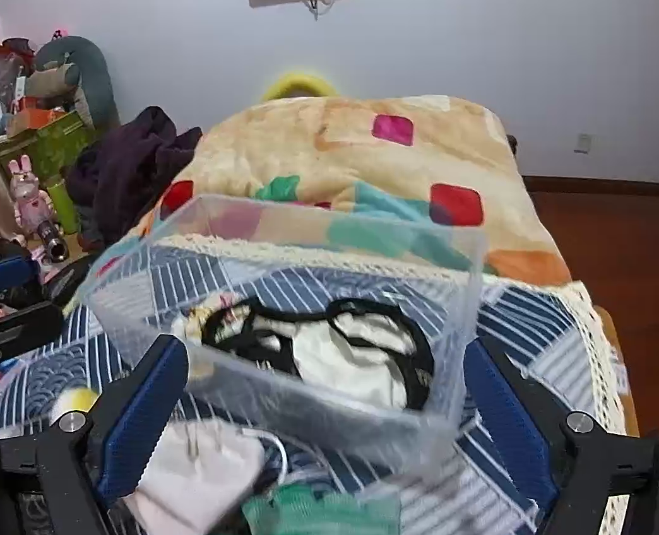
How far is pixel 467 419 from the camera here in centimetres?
22.8

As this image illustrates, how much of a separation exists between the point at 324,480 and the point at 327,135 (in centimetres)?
65.7

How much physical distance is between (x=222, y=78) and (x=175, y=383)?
5.350ft

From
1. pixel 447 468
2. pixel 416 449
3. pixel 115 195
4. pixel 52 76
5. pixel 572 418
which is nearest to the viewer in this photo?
pixel 572 418

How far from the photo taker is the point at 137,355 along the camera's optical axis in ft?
0.814

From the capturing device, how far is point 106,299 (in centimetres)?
25.9

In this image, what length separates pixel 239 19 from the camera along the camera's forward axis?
1.285 metres

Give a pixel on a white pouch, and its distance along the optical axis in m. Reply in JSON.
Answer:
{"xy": [202, 486], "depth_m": 0.163}

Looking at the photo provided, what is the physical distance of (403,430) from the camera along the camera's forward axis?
164 millimetres

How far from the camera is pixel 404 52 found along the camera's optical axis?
1.318 meters

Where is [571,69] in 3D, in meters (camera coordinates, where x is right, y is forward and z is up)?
(1.011, 1.233, 0.800)

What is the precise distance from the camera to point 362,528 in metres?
0.160

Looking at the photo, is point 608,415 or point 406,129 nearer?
point 608,415

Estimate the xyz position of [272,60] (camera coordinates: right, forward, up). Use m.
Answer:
(-0.228, 1.392, 0.824)

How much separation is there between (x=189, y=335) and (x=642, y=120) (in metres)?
2.010

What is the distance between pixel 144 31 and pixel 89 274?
1285mm

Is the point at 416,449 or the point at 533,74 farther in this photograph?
the point at 533,74

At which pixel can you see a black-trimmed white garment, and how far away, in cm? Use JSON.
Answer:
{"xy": [348, 353], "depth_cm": 24.6}

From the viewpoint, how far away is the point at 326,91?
143.2 centimetres
